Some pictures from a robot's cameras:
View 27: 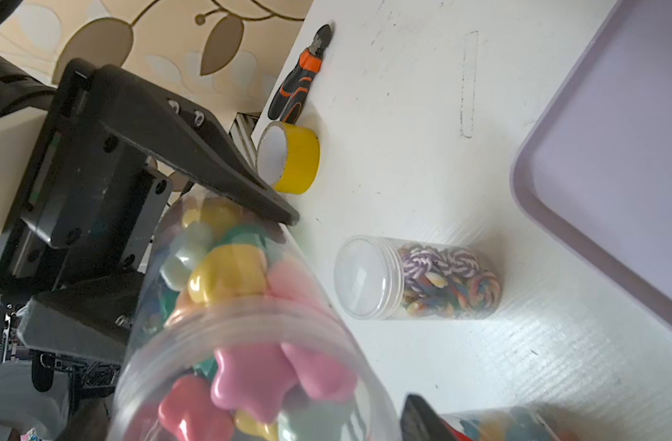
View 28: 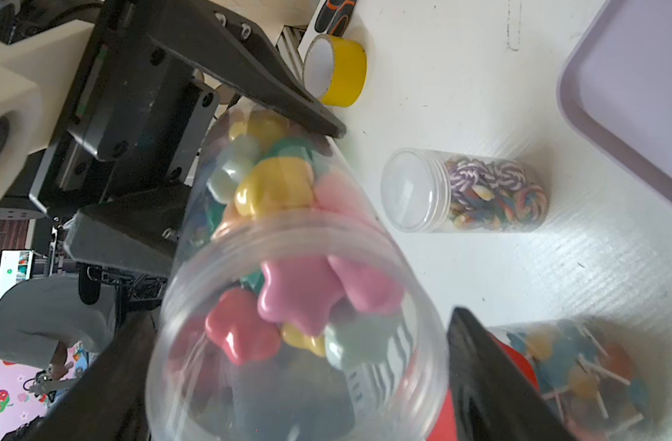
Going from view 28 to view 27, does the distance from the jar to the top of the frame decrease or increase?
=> increase
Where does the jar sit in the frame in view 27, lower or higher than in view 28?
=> lower
